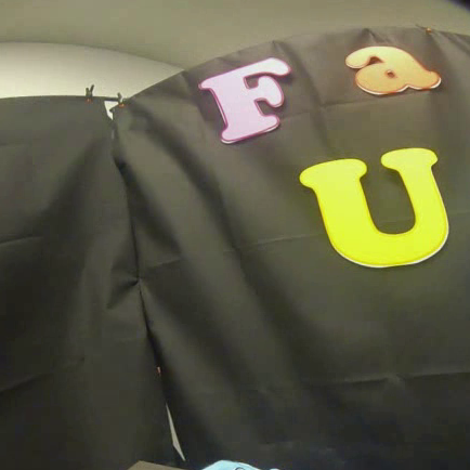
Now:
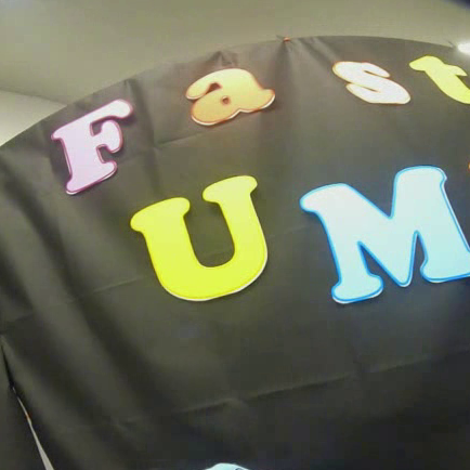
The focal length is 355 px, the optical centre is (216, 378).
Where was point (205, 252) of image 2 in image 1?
[383, 218]
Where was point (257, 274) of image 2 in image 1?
[437, 248]
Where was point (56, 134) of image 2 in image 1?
[204, 85]
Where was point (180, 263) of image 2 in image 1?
[354, 226]
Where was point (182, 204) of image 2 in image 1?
[358, 166]
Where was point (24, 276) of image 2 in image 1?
[174, 222]
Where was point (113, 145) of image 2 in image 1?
[273, 100]
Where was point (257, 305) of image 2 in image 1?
[431, 282]
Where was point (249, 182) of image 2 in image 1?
[429, 155]
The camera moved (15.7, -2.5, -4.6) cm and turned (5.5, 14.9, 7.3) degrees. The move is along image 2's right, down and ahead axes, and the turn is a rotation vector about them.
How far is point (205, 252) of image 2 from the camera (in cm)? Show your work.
Same point in image 1: (383, 218)
Lens distortion: too large to triangulate
Estimated depth ≈ 76.3 cm
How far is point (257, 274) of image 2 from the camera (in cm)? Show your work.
Same point in image 1: (437, 248)
Lens distortion: too large to triangulate
Estimated depth ≈ 73.9 cm
